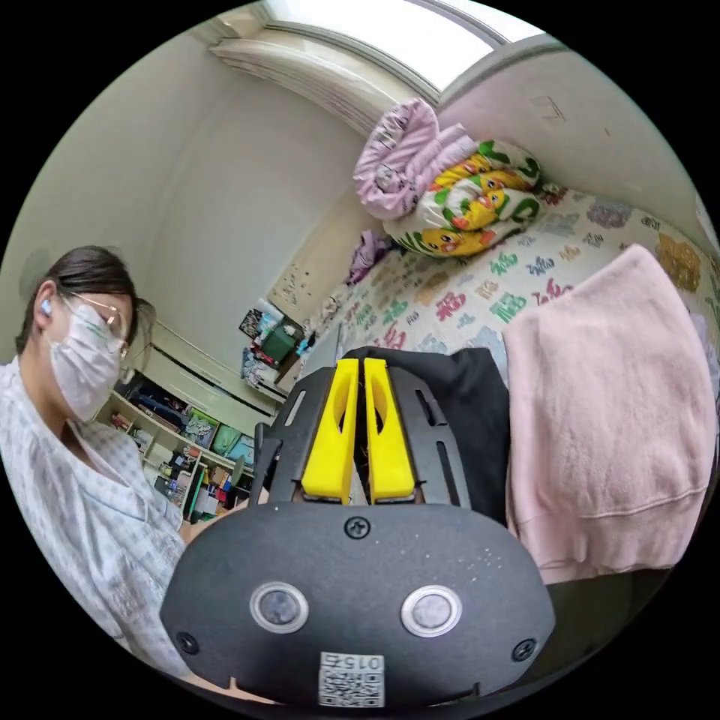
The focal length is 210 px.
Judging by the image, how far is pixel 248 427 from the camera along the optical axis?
9.747ft

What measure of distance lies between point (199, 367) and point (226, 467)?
1.60 m

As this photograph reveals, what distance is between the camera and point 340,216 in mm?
1966

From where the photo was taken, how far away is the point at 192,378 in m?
2.63

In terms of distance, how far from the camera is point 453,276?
2.857ft

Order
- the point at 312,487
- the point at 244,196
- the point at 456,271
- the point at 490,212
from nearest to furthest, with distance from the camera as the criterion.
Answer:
1. the point at 312,487
2. the point at 490,212
3. the point at 456,271
4. the point at 244,196

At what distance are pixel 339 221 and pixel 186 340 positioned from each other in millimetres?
3032

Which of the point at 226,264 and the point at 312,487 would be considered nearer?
the point at 312,487

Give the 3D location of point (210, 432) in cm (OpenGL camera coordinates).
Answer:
(-219.3, -91.2, -249.6)

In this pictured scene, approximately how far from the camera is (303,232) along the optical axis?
2091 millimetres

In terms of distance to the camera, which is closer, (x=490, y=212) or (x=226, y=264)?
(x=490, y=212)

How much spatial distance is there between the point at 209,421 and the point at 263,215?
9.341 ft

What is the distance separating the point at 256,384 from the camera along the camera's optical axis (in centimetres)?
269.8

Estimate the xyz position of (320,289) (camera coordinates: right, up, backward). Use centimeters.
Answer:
(-51.4, 94.0, -241.0)

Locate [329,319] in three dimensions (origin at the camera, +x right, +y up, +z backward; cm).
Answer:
(-34.3, 49.9, -209.4)

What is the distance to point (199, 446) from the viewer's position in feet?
7.18

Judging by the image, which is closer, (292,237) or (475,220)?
(475,220)

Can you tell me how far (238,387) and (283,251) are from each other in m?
2.20

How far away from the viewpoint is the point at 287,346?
2.61 meters

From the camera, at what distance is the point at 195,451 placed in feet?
7.11

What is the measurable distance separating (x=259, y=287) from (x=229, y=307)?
567mm

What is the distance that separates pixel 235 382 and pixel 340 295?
91.92 inches

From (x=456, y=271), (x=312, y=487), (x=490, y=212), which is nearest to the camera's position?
(x=312, y=487)
